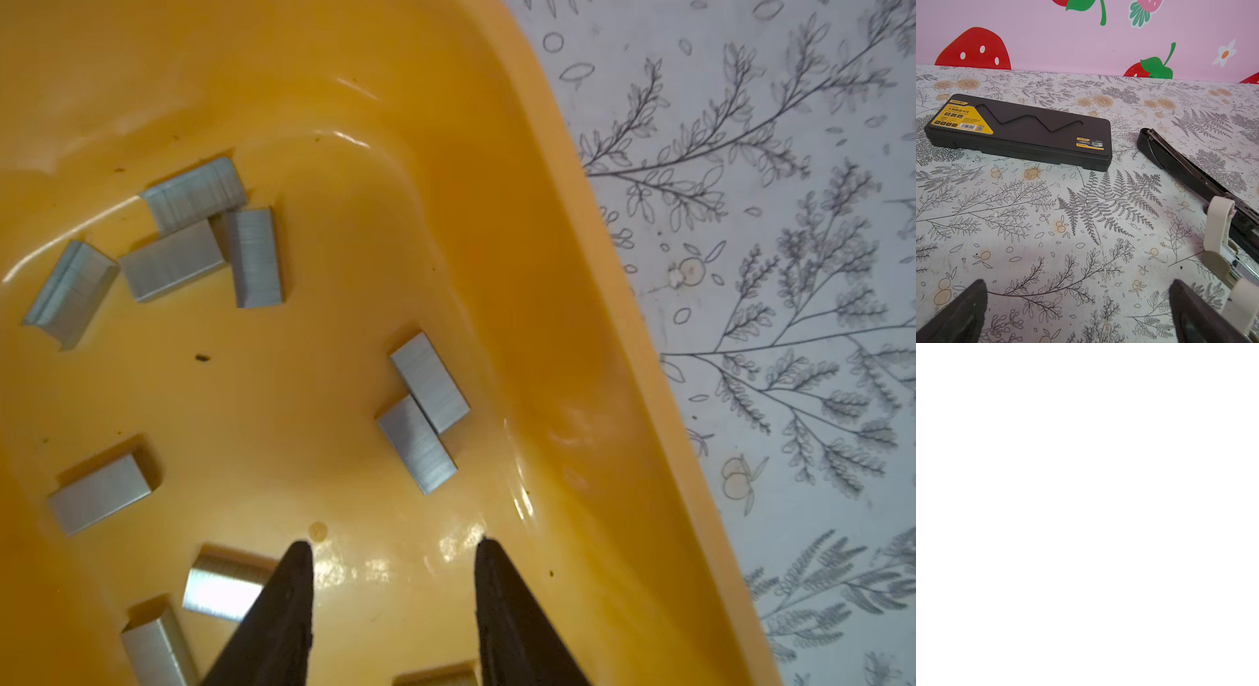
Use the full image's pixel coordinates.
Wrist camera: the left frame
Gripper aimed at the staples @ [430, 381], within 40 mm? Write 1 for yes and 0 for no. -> 1
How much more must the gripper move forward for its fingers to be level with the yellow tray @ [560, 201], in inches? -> Close to 0.5 in.
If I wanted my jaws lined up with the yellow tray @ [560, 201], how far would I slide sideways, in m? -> It comes to 0.028 m to the right.
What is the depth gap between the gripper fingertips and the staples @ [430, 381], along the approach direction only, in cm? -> 4.8 cm from the fingertips.
